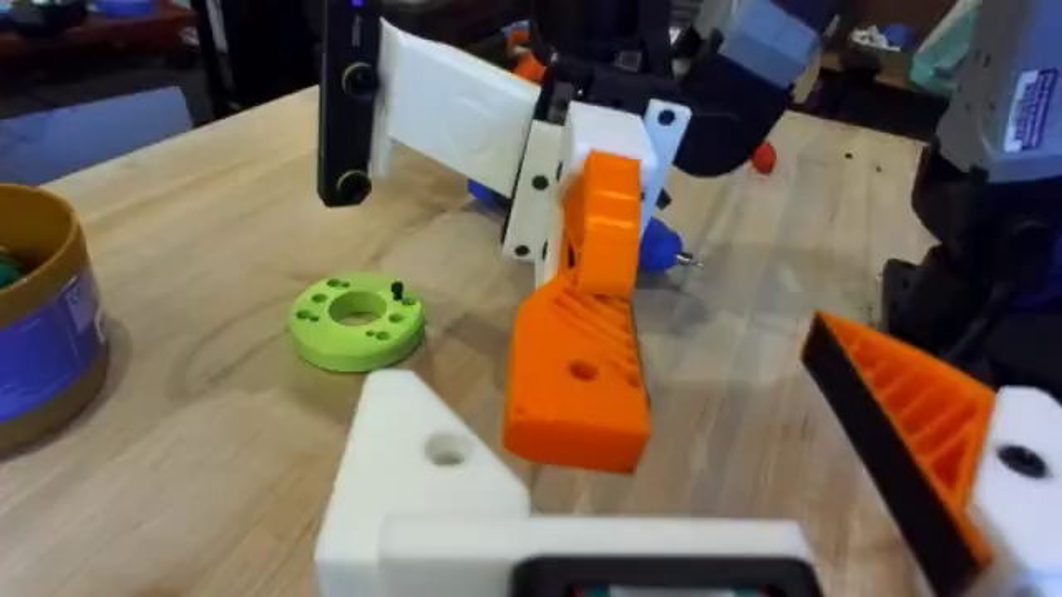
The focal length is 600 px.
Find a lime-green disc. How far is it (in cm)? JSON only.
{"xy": [355, 317], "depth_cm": 42.9}
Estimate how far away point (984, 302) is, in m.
0.39
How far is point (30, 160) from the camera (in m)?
1.24
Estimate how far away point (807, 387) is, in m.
0.42
